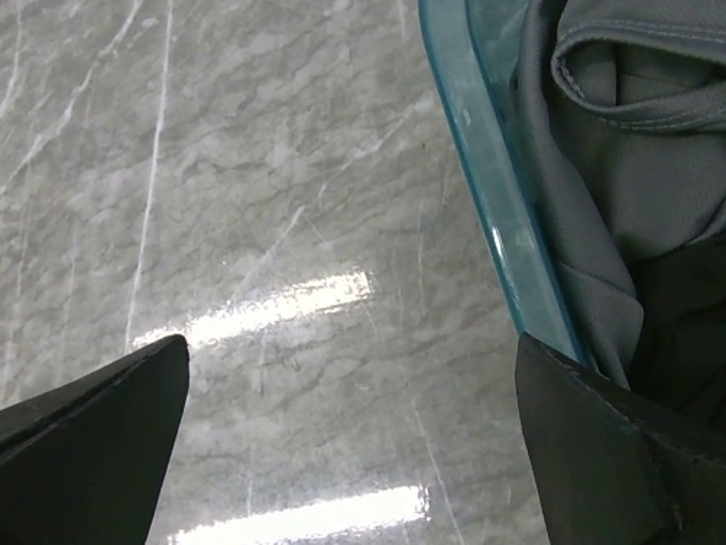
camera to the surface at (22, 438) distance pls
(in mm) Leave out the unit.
82
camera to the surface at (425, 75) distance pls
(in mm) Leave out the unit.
255
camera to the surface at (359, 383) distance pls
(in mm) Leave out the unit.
252
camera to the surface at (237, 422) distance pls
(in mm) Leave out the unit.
266
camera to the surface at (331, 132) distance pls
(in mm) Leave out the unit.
265
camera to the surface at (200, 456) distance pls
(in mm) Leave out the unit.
270
